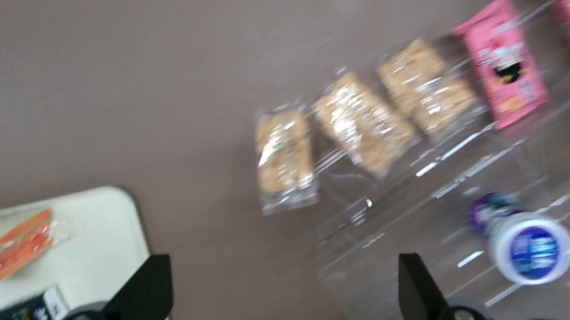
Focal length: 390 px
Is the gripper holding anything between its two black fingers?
No, there is nothing held between the fingers.
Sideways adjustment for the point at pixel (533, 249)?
Right 18.3 cm
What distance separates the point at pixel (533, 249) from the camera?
30.6 cm
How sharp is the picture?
Somewhat blurry
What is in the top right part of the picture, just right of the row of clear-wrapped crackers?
It is a pink snack packet.
